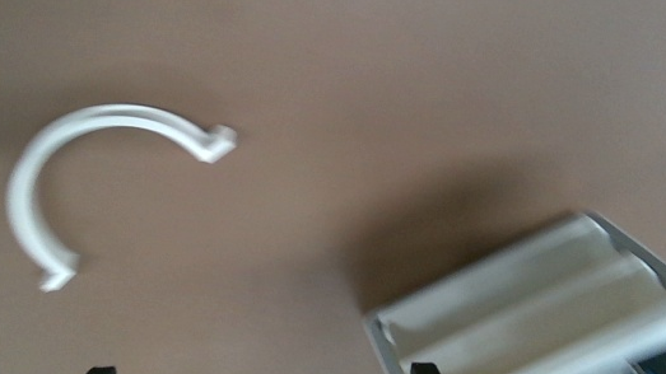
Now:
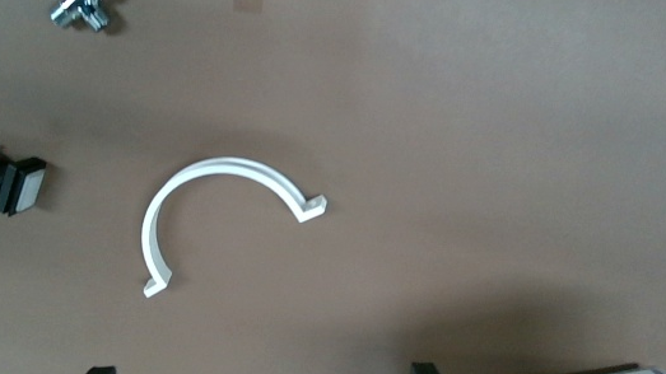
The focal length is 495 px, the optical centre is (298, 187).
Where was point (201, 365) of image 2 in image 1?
[141, 339]
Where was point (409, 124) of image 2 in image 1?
[303, 15]
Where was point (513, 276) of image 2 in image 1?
[448, 159]
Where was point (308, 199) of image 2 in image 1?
[207, 131]
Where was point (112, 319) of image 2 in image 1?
[21, 324]
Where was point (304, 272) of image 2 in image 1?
[226, 214]
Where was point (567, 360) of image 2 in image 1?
[510, 226]
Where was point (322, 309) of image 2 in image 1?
[256, 246]
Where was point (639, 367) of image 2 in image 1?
[575, 213]
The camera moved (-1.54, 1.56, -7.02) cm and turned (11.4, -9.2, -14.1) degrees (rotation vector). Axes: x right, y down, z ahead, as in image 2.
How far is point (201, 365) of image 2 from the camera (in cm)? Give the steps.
Same point in image 1: (141, 339)
Lens distortion: small
Without the rotation = (141, 339) rotated by (-11.4, 9.2, 14.1) degrees = (171, 409)
Parallax in y = 409 - 365 = 44 px
Pixels from centre = 409 - 187 = 222 px
Depth = (focal length * move down - pixels from centre * move ahead) / parallax = (495 * 1.56 - 222 * (-7.02)) / 44 = (772.2 - (-1558.44)) / 44 = 2330.64 / 44 = 53.0 cm
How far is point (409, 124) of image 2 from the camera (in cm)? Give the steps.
Same point in image 1: (303, 15)
Lens distortion: small
Without the rotation = (303, 15) rotated by (-11.4, 9.2, 14.1) degrees = (410, 132)
Parallax in y = 132 - 124 = 8 px, too small to triangulate
Estimated depth: about 43.9 cm
